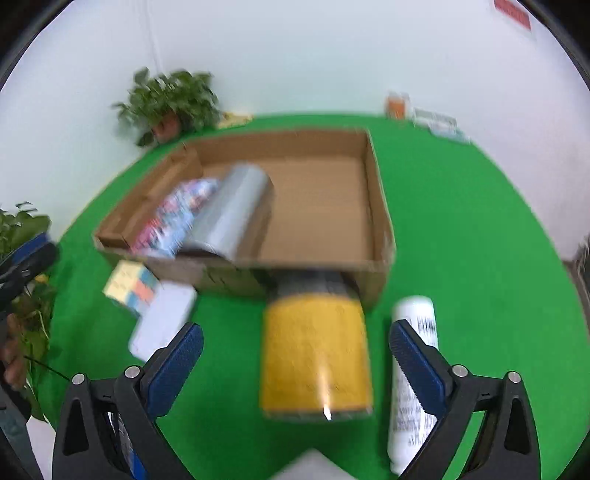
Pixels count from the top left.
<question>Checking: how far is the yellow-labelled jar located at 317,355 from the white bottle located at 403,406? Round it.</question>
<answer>9 centimeters</answer>
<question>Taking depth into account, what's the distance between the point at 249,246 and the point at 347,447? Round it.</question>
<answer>21 centimeters</answer>
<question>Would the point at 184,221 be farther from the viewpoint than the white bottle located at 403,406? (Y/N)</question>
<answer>Y</answer>
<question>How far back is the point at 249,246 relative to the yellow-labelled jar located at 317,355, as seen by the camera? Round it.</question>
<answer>12 centimeters</answer>
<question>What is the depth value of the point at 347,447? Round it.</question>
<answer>13 centimeters</answer>
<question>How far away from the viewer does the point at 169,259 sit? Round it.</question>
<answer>20 centimeters</answer>
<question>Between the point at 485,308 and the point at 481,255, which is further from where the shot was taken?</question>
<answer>The point at 481,255</answer>
